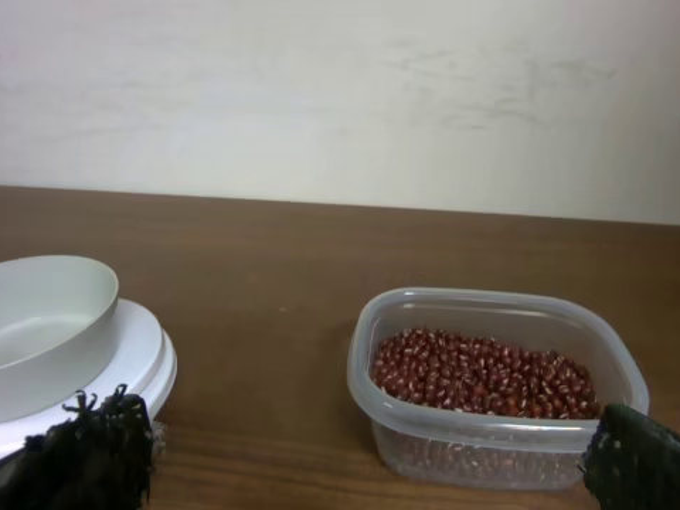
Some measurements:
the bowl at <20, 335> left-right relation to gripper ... left
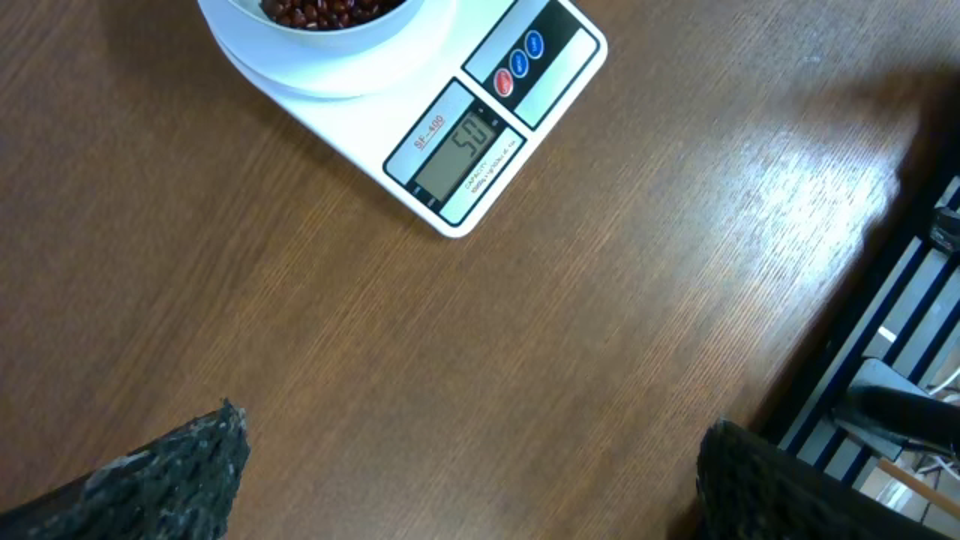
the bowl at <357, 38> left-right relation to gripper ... left
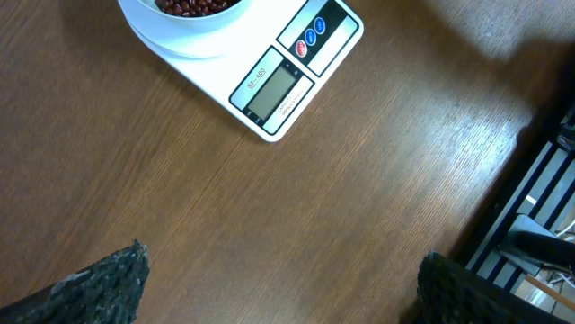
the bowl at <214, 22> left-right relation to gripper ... left
